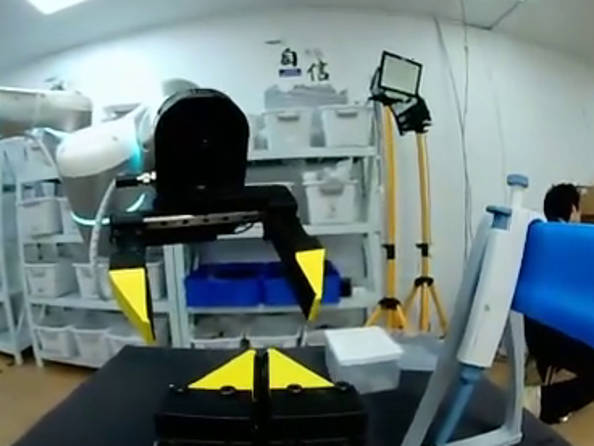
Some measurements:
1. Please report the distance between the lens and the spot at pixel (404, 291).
2.36 meters
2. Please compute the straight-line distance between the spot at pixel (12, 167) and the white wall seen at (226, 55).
1.84 meters
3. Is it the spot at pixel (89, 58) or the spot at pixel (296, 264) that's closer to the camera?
the spot at pixel (296, 264)
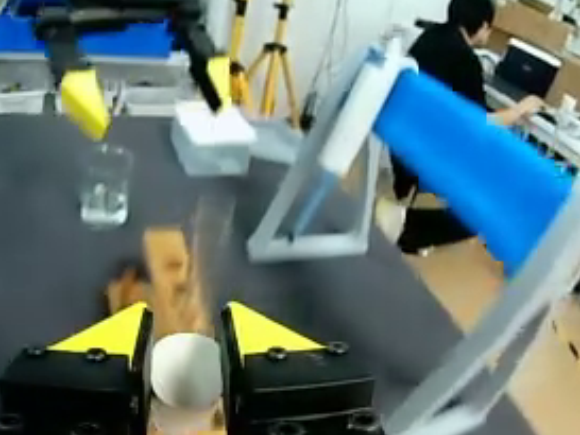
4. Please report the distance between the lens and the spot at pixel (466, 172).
0.31 meters
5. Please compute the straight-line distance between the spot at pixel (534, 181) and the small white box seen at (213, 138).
0.47 meters
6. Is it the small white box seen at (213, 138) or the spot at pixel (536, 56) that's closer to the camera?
the small white box seen at (213, 138)
